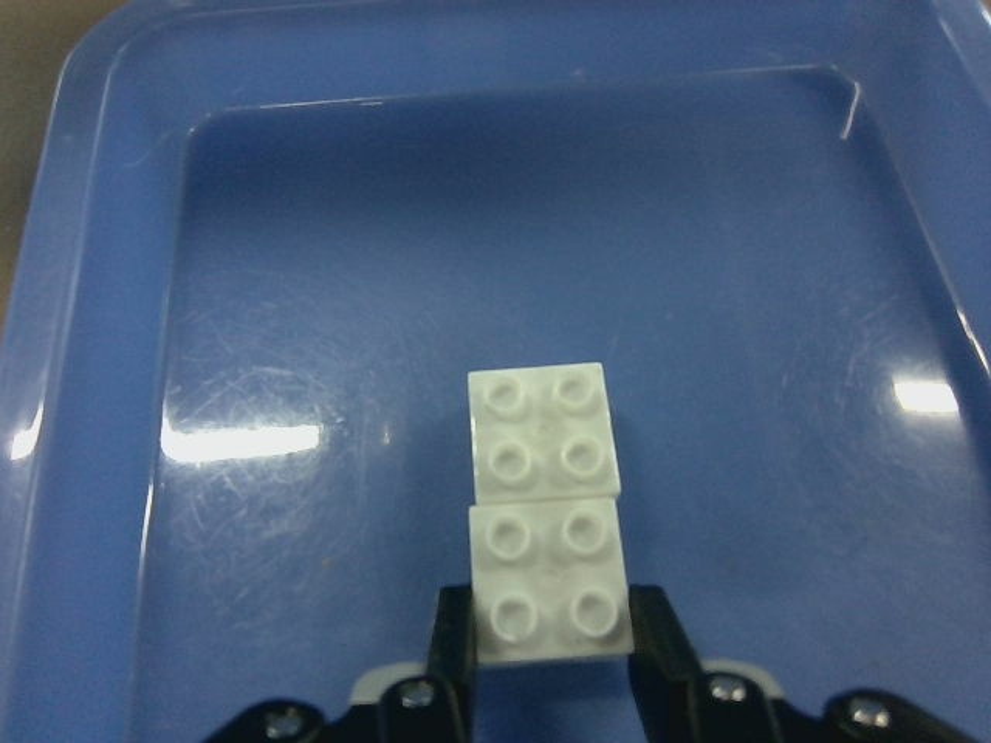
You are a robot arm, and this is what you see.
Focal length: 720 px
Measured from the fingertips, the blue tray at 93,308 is 135 mm away.
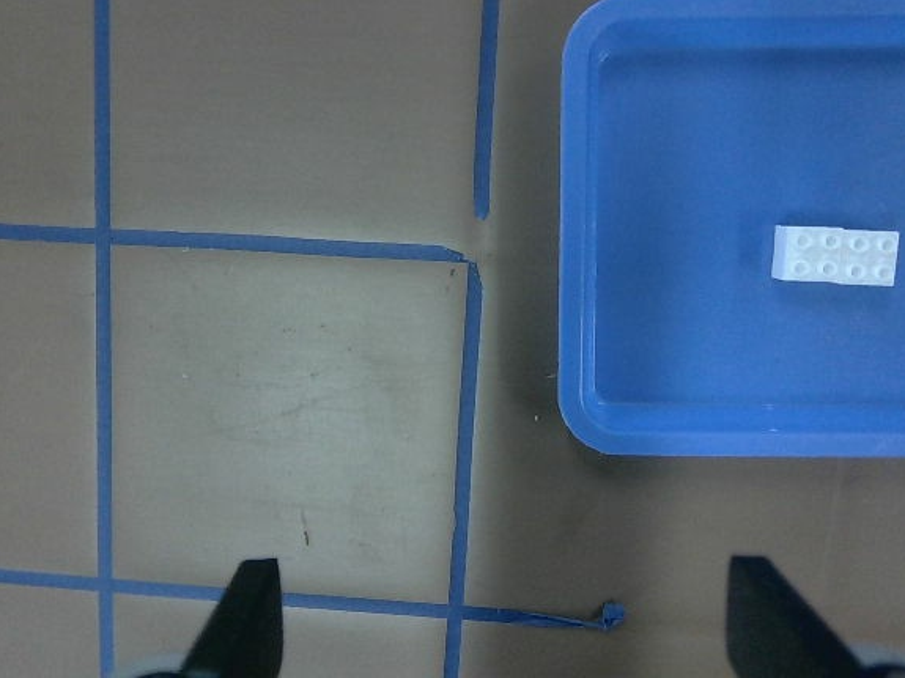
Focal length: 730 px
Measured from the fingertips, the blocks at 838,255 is 352 mm away.
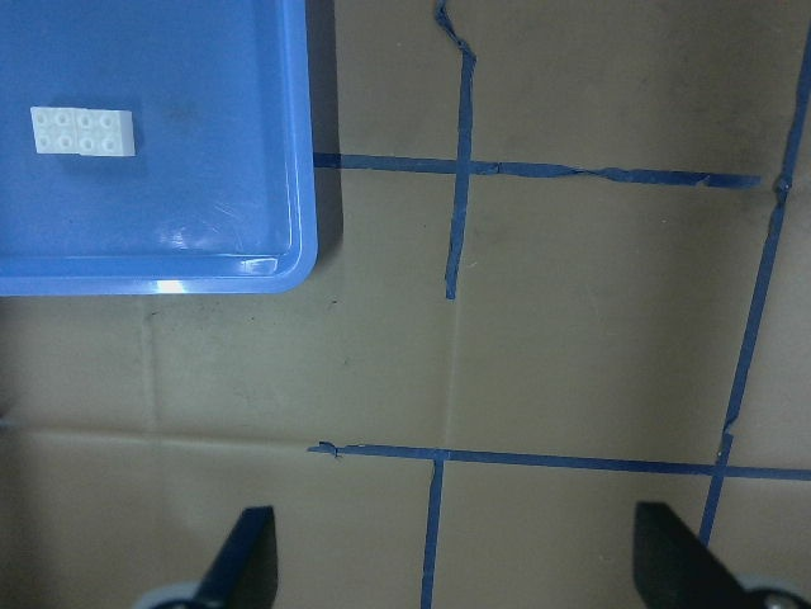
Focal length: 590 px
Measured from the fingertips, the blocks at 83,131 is 398 mm away.
